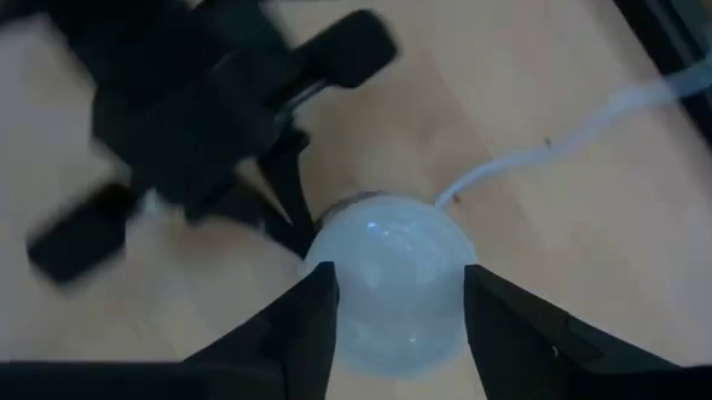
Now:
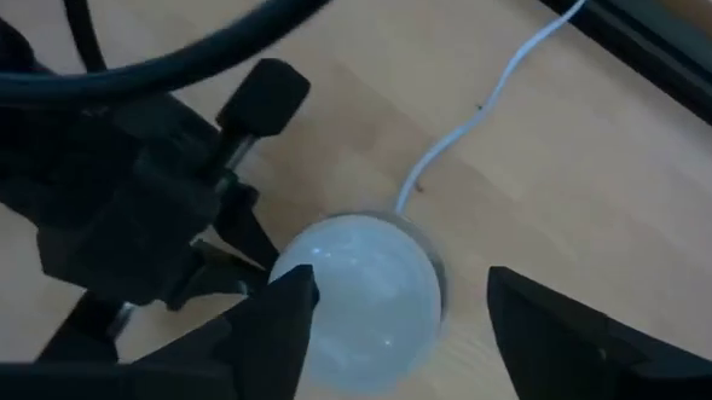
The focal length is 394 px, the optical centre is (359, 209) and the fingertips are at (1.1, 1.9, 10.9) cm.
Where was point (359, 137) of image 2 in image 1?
[416, 126]
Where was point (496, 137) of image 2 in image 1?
[553, 178]
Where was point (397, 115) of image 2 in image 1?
[463, 122]
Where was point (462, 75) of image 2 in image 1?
[542, 104]
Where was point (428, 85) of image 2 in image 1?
[504, 101]
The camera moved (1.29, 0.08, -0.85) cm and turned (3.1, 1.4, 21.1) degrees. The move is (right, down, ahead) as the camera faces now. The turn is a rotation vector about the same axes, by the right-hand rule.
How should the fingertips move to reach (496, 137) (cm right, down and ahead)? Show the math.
Same point in image 1: (553, 178)
Lens distortion: small
Without the rotation = (553, 178) rotated by (-3.1, -1.4, -21.1) degrees = (520, 134)
Disparity in x = 520 - 496 = 24 px
Pixels from centre = 520 - 359 = 161 px
Depth = (focal length * move right - pixels from centre * move ahead) / disparity = (394 * 1.29 - 161 * (-0.85)) / 24 = (508.26 - (-136.85)) / 24 = 645.11 / 24 = 26.9 cm
Right of the camera = (x - centre x) * depth / focal length = (496 - 359) * 26.9 / 394 = 9.4 cm
Down from the camera = (y - centre y) * depth / focal length = (137 - 209) * 26.9 / 394 = -4.9 cm
From the fingertips = (right, down, depth) - fingertips = (9.4, -4.9, 26.9) - (1.1, 1.9, 10.9) = (8.3, -6.8, 16.0) cm
Would closing now pinch that exact spot? no
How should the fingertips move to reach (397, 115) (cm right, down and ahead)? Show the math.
Same point in image 1: (463, 122)
Lens distortion: small
Without the rotation = (463, 122) rotated by (-3.1, -1.4, -21.1) degrees = (418, 115)
Disparity in x = 418 - 397 = 21 px
Pixels from centre = 418 - 359 = 59 px
Depth = (focal length * move right - pixels from centre * move ahead) / disparity = (394 * 1.29 - 59 * (-0.85)) / 21 = (508.26 - (-50.15)) / 21 = 558.41 / 21 = 26.6 cm
Right of the camera = (x - centre x) * depth / focal length = (397 - 359) * 26.6 / 394 = 2.6 cm
Down from the camera = (y - centre y) * depth / focal length = (115 - 209) * 26.6 / 394 = -6.3 cm
From the fingertips = (right, down, depth) - fingertips = (2.6, -6.3, 26.6) - (1.1, 1.9, 10.9) = (1.5, -8.2, 15.7) cm
Would closing now pinch that exact spot? no
